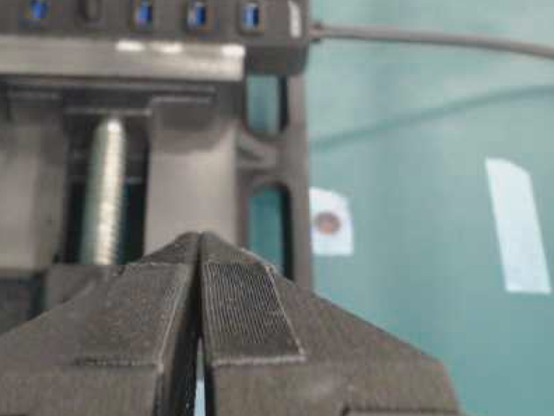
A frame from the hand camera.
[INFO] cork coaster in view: No
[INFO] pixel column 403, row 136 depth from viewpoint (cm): 39.0
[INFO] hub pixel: column 6, row 37
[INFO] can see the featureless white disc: No
